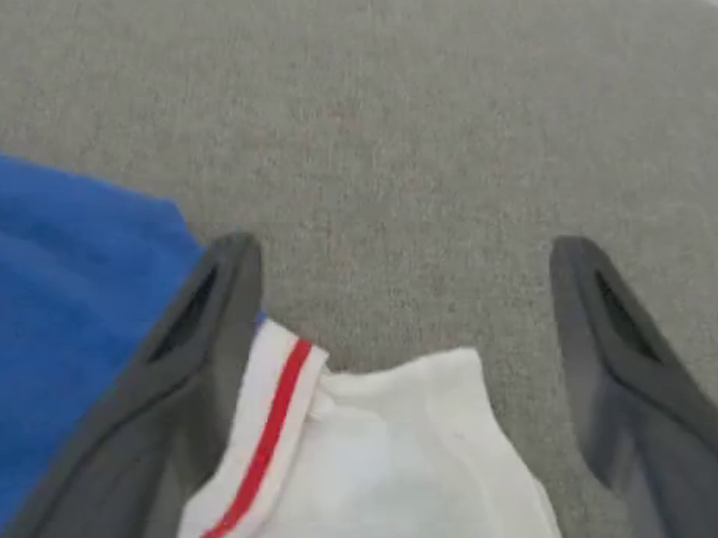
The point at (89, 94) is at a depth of 27.7 cm.
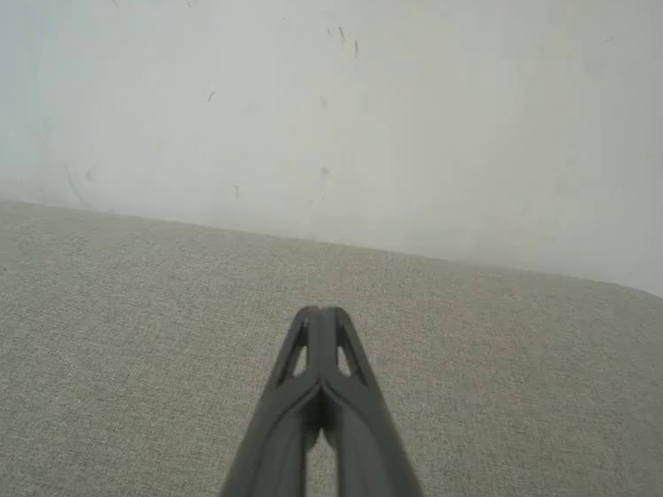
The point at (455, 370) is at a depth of 32.6 cm.
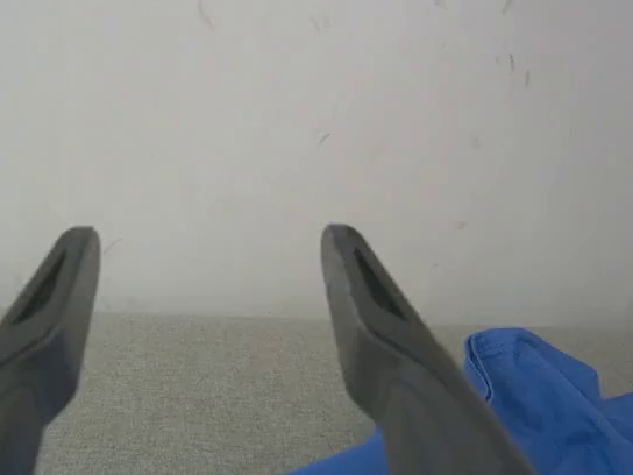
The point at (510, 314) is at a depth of 66.7 cm.
